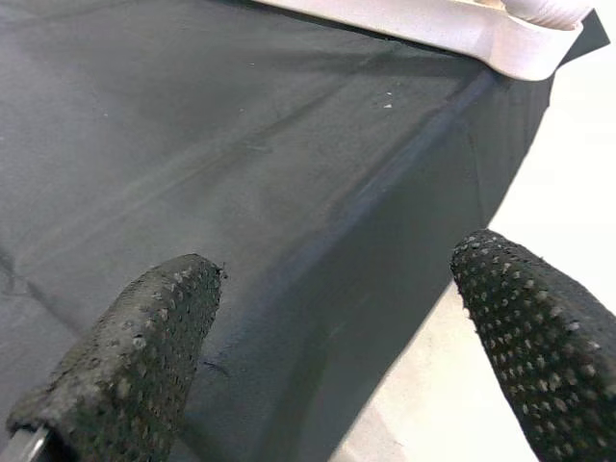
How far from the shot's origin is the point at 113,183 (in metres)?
0.215

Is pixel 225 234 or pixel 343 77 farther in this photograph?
pixel 343 77

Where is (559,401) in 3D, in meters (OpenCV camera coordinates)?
(0.041, 0.028, 0.064)

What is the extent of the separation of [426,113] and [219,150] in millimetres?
140

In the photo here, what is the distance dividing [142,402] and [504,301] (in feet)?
0.224

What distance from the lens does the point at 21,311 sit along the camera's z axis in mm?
166

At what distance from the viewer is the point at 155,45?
28.6cm

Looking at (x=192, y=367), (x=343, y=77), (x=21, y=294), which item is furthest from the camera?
(x=343, y=77)

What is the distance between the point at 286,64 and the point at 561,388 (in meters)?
0.269

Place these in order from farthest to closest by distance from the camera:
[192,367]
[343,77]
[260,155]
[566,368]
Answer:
[343,77] → [260,155] → [192,367] → [566,368]

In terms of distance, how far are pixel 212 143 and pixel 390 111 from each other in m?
0.118

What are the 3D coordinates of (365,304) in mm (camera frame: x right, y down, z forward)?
(30, 40, 215)

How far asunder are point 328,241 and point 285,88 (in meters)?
0.126

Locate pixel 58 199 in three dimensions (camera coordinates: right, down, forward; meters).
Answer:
(-0.133, -0.017, 0.206)

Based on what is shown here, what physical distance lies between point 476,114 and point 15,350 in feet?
0.998

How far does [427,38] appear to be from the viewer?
0.313 m

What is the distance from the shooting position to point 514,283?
7.7cm

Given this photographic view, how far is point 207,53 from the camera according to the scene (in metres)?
0.286

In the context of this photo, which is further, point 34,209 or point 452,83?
point 452,83

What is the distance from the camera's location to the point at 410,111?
0.264m

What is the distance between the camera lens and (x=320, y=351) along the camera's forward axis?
0.193 m

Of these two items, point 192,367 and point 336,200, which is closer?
point 192,367

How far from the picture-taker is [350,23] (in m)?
0.326
